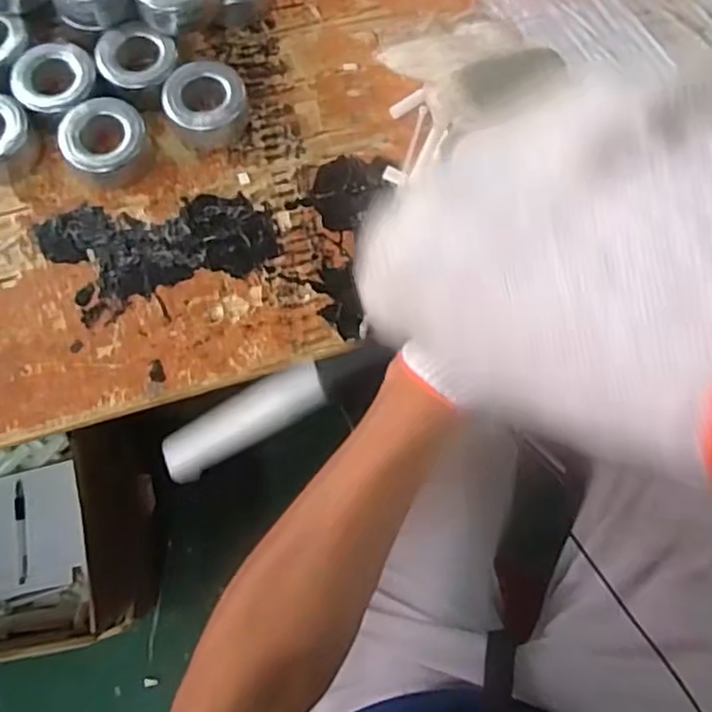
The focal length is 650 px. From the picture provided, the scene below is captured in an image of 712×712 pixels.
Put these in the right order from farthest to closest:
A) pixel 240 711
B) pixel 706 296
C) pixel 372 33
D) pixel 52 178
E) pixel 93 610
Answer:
pixel 93 610 > pixel 372 33 > pixel 52 178 > pixel 240 711 > pixel 706 296

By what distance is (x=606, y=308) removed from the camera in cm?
14.5

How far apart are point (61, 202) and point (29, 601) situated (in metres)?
0.673

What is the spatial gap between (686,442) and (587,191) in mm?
59

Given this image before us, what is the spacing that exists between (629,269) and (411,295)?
52mm

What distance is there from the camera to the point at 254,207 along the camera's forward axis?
0.493m

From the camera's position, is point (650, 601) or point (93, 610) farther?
point (93, 610)

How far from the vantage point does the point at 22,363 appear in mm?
456

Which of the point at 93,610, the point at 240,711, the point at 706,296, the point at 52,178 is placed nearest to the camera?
the point at 706,296

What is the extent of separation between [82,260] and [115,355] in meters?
0.078

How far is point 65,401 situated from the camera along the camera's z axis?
45.3 cm

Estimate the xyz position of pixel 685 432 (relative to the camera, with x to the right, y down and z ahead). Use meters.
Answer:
(0.070, 0.016, 0.144)

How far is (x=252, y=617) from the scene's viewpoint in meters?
0.366

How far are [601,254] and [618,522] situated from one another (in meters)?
0.531

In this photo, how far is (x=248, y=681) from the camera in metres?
0.359

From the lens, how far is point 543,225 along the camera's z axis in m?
0.152

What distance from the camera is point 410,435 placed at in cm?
36.7

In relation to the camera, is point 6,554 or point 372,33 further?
point 6,554

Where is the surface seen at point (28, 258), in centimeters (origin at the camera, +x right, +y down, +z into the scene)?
(-24.2, -7.2, 47.3)

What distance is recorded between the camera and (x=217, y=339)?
46.9cm

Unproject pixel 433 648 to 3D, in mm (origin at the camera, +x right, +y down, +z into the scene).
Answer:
(64, 246, 567)

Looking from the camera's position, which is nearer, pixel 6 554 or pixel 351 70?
pixel 351 70

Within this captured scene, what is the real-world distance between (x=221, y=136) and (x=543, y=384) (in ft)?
1.307
